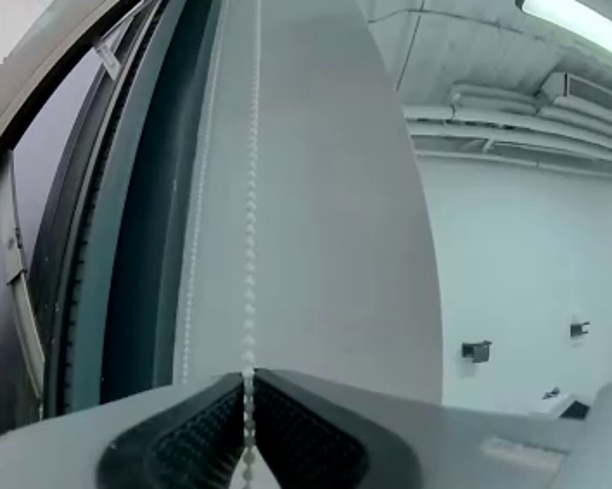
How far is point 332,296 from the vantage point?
0.708 feet

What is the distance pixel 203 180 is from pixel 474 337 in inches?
80.53

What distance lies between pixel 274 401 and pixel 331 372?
12.0cm

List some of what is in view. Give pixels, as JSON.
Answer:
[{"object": "chain", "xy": [251, 158]}]

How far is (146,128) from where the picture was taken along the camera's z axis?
0.732 feet

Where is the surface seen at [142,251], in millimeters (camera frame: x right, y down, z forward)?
(-133, 5, 186)

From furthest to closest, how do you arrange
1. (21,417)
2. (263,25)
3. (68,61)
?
(263,25)
(68,61)
(21,417)

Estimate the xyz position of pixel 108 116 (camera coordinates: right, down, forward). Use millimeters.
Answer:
(-164, -115, 169)

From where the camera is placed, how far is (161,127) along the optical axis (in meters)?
0.224

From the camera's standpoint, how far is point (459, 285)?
5.839ft

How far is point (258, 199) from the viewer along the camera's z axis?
9.47 inches

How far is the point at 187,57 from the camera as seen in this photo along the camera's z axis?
0.255 meters

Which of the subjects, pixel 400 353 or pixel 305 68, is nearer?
pixel 400 353

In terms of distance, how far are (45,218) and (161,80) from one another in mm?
208

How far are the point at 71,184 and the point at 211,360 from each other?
0.746 feet

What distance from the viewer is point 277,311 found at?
211 millimetres

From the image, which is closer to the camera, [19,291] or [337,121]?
[19,291]

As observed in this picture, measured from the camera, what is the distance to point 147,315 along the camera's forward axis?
17.2cm
